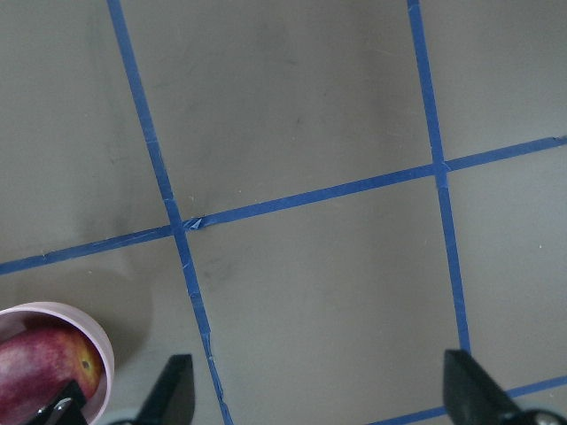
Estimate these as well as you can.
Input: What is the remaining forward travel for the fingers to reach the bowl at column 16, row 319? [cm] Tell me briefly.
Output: About 16.1 cm along the axis.
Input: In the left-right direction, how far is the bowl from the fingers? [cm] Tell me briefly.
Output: 22.8 cm to the left, approximately.
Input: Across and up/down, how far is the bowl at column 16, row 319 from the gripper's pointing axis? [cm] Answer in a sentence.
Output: You'd move 22.8 cm to the left and 4.4 cm down.
